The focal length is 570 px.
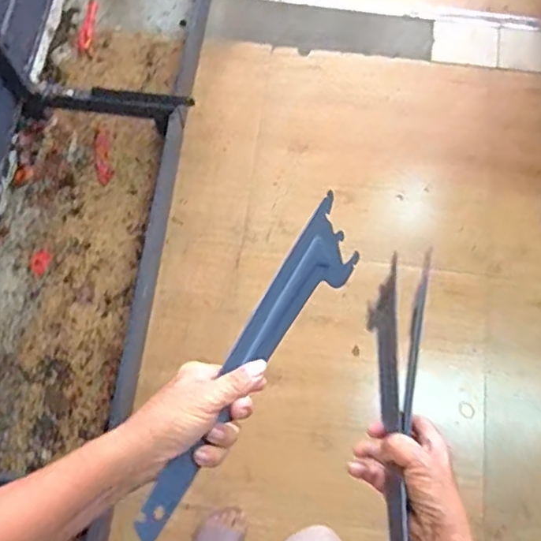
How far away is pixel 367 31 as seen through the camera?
1480 mm

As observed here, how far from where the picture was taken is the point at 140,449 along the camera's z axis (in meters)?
0.39

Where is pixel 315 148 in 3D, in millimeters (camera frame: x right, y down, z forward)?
(110, -299, 1405)

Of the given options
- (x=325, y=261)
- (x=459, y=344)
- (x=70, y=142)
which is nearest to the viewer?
(x=325, y=261)

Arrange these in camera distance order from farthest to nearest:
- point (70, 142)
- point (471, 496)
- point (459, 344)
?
point (70, 142), point (459, 344), point (471, 496)

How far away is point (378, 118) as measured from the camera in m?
1.40

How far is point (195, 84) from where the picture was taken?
1451 mm

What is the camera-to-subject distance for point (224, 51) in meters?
1.47

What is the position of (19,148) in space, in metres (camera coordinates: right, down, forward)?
(-0.606, -0.294, 1.398)

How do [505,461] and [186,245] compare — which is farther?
[186,245]

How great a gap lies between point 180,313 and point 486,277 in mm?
694

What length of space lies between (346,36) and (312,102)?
8.26 inches

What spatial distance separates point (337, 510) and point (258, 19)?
1205 millimetres

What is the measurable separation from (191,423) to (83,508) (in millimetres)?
87

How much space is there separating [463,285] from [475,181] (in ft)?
0.84

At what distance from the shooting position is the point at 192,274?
1.31 metres

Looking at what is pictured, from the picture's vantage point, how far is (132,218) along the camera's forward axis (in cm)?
135.6

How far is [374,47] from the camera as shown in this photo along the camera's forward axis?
146.8 cm

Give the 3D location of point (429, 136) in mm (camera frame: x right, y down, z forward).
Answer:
(385, -325, 1375)

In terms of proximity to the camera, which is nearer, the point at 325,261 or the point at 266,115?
the point at 325,261

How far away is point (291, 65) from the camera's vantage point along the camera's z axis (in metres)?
1.47

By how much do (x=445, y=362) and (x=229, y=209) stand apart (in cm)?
60.9

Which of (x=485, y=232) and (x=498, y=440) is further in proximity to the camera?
(x=485, y=232)
